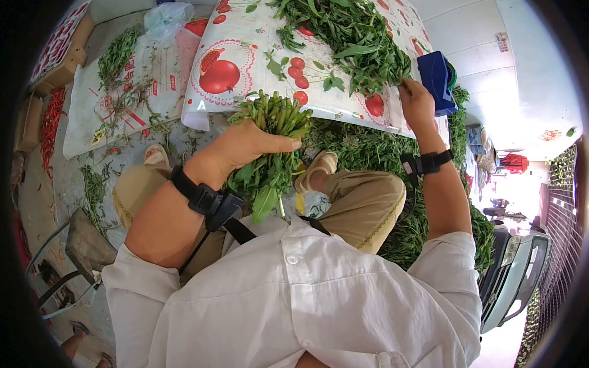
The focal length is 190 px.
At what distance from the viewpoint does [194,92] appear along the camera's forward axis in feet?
0.72

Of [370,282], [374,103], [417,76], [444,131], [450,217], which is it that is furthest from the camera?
[444,131]

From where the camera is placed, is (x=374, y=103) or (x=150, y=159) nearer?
(x=374, y=103)

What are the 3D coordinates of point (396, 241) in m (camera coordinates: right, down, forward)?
(0.447, 0.254, 0.726)

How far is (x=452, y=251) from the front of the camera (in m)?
0.20

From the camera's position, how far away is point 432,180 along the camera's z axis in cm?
28.6

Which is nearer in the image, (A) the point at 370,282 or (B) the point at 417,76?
(A) the point at 370,282

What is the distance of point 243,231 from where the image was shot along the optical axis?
0.38 metres

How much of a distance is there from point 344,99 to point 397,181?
0.27 metres

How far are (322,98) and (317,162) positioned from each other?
527 millimetres

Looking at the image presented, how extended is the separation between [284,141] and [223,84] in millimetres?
129

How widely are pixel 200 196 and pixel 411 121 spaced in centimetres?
36.8

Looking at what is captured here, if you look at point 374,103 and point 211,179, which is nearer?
point 211,179

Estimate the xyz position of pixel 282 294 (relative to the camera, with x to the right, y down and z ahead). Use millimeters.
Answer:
(-13, 113, 171)

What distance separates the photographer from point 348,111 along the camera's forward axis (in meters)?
0.32

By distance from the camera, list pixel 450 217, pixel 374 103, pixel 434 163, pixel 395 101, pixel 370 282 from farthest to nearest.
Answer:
pixel 395 101 → pixel 374 103 → pixel 434 163 → pixel 450 217 → pixel 370 282

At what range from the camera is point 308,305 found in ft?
0.53

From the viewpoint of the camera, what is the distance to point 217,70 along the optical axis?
22.7cm

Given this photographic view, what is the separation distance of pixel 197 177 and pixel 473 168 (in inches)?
161.88

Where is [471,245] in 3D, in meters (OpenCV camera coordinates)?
(0.288, 0.101, 0.196)

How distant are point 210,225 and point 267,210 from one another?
9.4 cm

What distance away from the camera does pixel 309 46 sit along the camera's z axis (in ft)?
0.92

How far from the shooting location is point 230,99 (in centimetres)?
23.9
